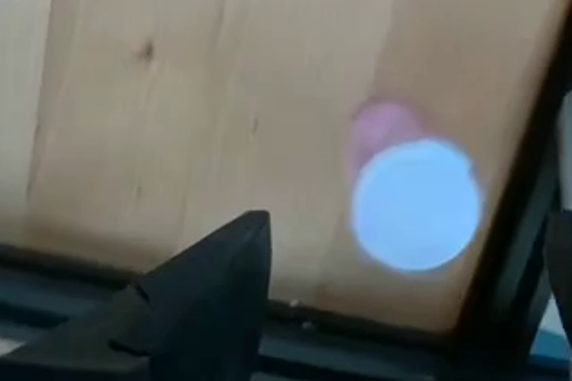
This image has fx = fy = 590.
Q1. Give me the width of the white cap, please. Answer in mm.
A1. Roughly 27 millimetres.

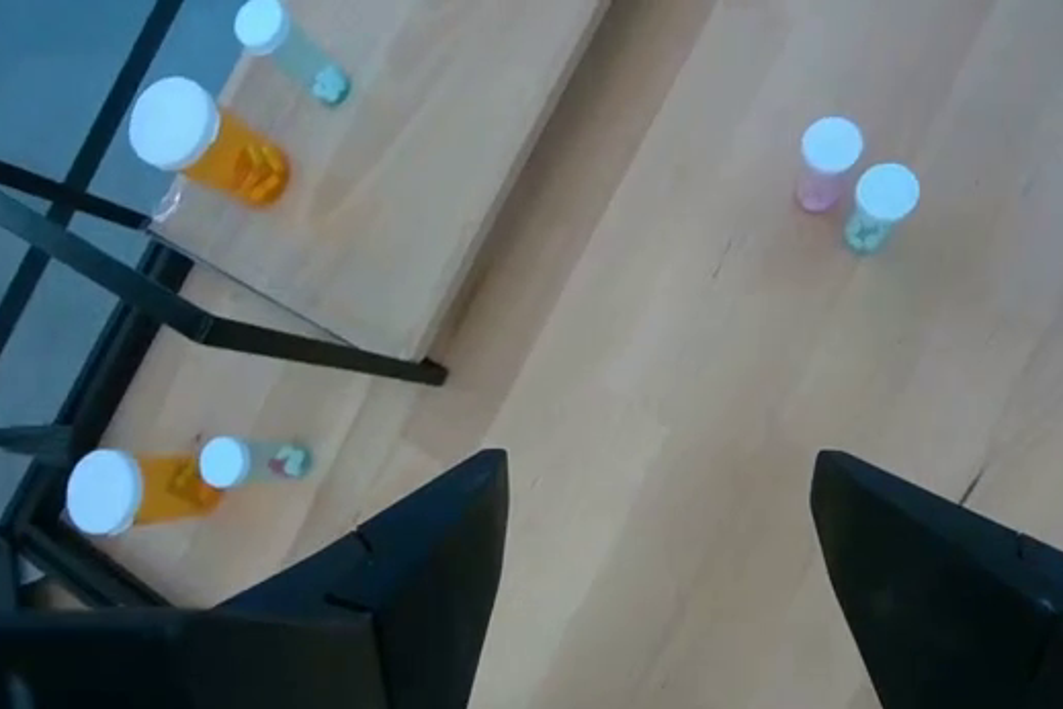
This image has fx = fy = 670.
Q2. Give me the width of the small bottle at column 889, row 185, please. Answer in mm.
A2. Roughly 23 millimetres.

